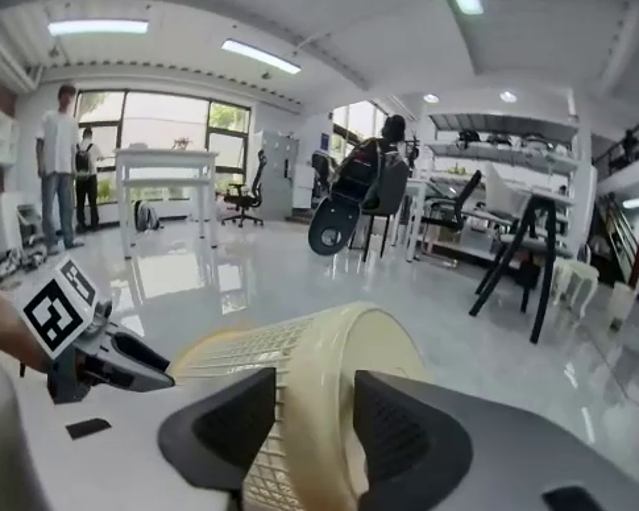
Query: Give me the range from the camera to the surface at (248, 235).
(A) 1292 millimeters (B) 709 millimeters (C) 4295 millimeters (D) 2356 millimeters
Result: (D)
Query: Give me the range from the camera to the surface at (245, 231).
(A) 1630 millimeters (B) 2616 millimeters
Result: (B)
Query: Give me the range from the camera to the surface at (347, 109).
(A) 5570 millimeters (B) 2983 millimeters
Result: (A)
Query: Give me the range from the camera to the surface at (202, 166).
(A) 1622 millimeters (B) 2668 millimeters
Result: (A)
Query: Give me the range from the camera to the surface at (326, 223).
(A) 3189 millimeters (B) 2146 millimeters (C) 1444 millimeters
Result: (C)
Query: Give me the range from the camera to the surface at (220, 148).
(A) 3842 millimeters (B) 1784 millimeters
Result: (A)
